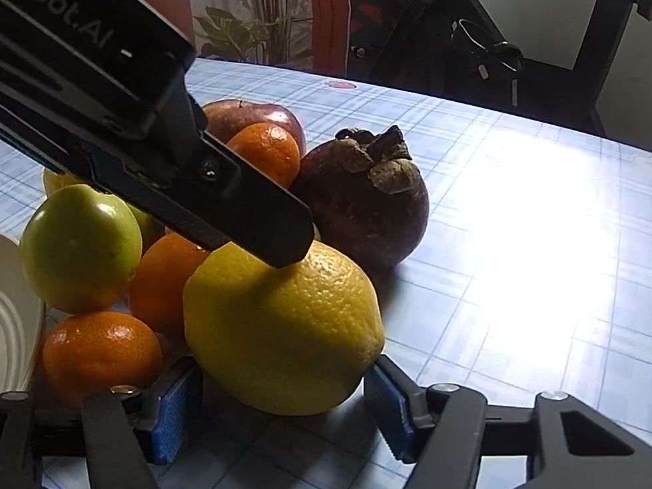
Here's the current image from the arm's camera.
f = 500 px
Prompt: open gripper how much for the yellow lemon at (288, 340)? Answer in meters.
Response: 0.052 m

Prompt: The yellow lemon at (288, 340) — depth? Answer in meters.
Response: 0.116 m

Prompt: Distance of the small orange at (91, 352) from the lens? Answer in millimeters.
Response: 149 mm

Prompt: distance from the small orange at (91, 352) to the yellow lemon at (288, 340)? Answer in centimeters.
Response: 7.1 cm

